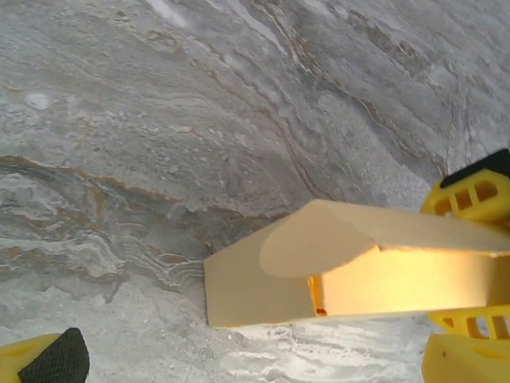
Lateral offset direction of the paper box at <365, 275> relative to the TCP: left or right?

right

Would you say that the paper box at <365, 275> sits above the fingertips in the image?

yes

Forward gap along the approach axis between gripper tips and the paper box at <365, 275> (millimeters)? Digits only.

50

